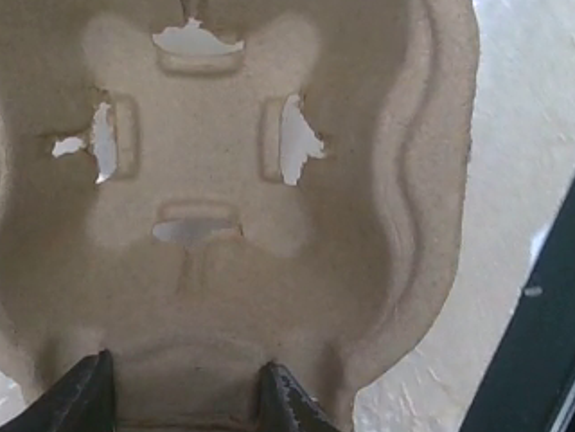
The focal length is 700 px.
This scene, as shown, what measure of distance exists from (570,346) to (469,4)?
0.170 meters

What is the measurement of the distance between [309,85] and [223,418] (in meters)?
0.076

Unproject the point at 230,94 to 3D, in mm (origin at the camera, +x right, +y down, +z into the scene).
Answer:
(-14, -28, 167)

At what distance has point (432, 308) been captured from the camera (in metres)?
0.141

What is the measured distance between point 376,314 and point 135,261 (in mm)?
58

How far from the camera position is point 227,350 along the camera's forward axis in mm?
143

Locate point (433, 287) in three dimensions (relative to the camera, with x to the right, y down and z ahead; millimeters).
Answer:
(28, 14, 140)

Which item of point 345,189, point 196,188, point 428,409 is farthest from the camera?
point 428,409

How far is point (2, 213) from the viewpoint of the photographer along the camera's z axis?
0.440 feet

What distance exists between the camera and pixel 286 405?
0.113 meters

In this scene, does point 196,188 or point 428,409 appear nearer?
point 196,188

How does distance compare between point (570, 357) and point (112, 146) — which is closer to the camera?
point (112, 146)

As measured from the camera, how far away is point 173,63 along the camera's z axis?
16.3cm

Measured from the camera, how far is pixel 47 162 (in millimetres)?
147

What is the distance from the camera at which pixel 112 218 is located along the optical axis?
0.166m

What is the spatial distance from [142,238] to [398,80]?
0.072 m

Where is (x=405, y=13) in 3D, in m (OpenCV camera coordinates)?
(0.021, -0.036, 0.132)

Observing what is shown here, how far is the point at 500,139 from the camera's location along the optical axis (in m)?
0.242

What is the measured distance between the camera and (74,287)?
0.152 m

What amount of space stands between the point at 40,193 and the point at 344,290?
6.8cm

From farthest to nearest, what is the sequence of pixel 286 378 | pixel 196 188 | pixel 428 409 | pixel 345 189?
pixel 428 409
pixel 196 188
pixel 345 189
pixel 286 378

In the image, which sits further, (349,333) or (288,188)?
(288,188)

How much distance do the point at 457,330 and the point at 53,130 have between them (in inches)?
6.41
